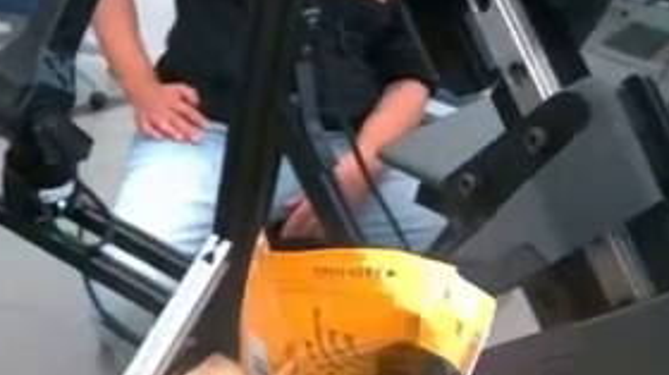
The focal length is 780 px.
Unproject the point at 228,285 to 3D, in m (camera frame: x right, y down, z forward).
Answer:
(-0.085, 0.079, 0.617)

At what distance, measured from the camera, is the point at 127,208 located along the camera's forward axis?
1.168m

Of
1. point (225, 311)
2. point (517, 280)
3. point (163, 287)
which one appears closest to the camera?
point (517, 280)

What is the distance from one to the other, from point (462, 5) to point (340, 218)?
13.50 inches

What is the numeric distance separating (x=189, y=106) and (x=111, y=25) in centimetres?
19.9

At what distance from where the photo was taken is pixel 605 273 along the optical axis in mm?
176

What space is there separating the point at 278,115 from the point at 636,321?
41.6cm

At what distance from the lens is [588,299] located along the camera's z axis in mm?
180

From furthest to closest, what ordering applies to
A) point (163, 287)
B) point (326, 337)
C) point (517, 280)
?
1. point (163, 287)
2. point (517, 280)
3. point (326, 337)

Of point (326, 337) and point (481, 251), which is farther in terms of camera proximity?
point (481, 251)

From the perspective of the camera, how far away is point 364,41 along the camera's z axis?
1.202m

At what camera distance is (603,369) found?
0.475 ft

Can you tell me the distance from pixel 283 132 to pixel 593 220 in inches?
16.02

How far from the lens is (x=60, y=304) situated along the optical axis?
194.3 cm

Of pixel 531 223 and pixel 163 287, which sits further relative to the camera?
pixel 163 287

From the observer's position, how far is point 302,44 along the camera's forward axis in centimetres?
52.5

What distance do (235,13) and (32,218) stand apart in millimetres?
735

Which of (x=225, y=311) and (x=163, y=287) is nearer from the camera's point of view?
(x=225, y=311)

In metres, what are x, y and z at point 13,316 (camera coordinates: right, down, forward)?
(-0.783, 0.316, 1.857)

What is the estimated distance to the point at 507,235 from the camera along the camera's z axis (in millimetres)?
155

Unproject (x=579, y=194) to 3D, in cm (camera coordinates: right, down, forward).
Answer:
(4.9, 0.2, 15.4)

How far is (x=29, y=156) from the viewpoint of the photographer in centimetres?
70.9

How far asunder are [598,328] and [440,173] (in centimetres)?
77.3
